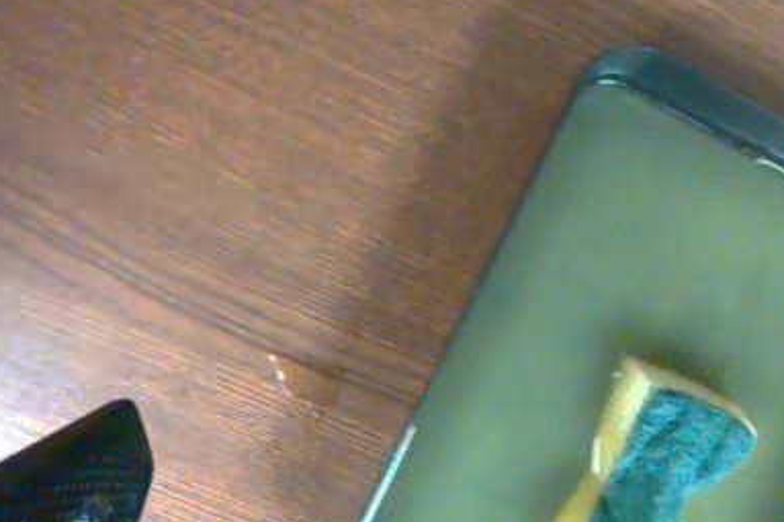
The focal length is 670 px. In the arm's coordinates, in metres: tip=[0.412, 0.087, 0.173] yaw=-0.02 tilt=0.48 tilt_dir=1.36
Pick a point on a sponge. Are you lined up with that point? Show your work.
Sponge: pixel (676, 435)
Going straight down, the gripper lands at: (434, 285)
Gap right in the picture ≈ 0.094 m
Gap up in the picture ≈ -0.055 m
Picture right, in the arm's axes = (cos(yaw), sin(yaw)) = (cos(-0.02), sin(-0.02)) = (1.000, -0.020)
Picture up, in the arm's axes = (-sin(yaw), cos(yaw)) = (0.020, 1.000)
Move = gap right × picture right + gap up × picture up = 0.094 × (1.000, -0.020) + (-0.055) × (0.020, 1.000) = (0.093, -0.057) m
Goal = tip + move = (0.412, 0.087) + (0.093, -0.057) = (0.505, 0.030) m
Length of the move = √(0.093² + (-0.057)²) = 0.109 m
Lined up (within 0.02 m)? 0.109 ≥ 0.02, so no
